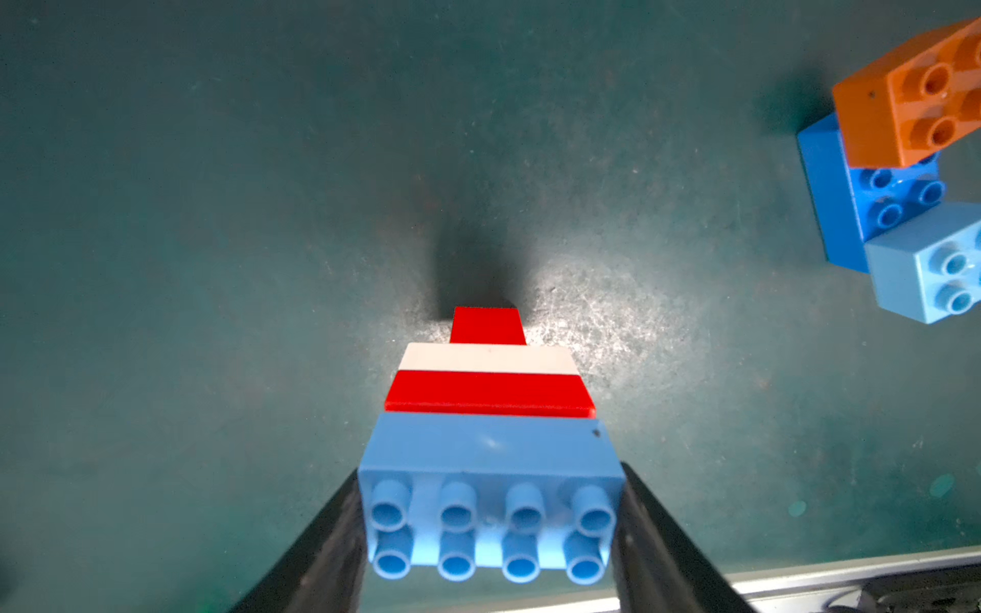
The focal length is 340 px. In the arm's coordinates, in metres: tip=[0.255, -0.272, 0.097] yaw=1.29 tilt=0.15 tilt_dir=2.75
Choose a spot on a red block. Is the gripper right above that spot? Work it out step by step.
Red block: pixel (488, 393)
Where the gripper would land: (486, 493)
Offset right in the picture ≈ 0.001 m
Offset up in the picture ≈ 0.025 m
Picture right, in the arm's axes = (cos(yaw), sin(yaw)) = (cos(1.29), sin(1.29)) = (0.277, 0.961)
Picture up, in the arm's axes = (-sin(yaw), cos(yaw)) = (-0.961, 0.277)
Move = offset right × picture right + offset up × picture up = 0.001 × (0.277, 0.961) + 0.025 × (-0.961, 0.277) = (-0.024, 0.008) m
New position = tip + move = (0.255, -0.272) + (-0.024, 0.008) = (0.231, -0.264) m
Distance to move = √((-0.024)² + 0.008²) = 0.025 m
Lined up (within 0.02 m)? 0.025 ≥ 0.02, so no
